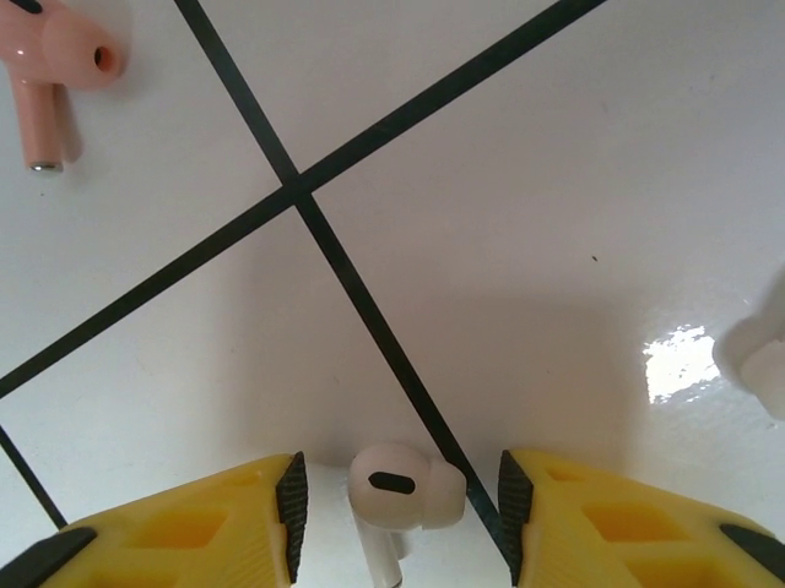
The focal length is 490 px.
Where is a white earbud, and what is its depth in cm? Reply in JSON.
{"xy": [400, 490], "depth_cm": 8.7}
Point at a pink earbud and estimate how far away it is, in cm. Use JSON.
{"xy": [57, 56], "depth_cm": 8.3}
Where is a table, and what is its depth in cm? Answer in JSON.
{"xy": [552, 184], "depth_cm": 8.0}
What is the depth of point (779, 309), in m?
0.077
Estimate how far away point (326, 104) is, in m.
0.085
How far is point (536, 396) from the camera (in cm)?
8.8
